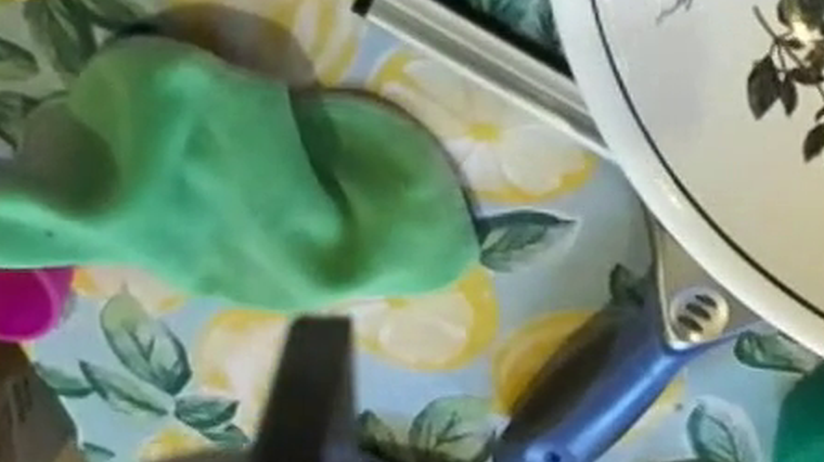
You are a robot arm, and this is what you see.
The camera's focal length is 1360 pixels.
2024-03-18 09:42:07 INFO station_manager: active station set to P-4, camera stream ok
- What's the depth to the green cloth seen at (x=234, y=179), in inches?
= 18.4
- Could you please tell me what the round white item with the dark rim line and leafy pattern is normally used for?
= It looks like a plate, which is normally used for holding or serving food.
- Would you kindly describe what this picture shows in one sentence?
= A crumpled green cloth lies on a covering printed with yellow and white flowers and green leaves, near a blue-handled utensil, a white plate with a leafy design, and a partly visible bright pink object.
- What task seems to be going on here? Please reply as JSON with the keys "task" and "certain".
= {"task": "possibly handling the green cloth or other items on the patterned table covering", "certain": false}
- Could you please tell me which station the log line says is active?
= Station P-4
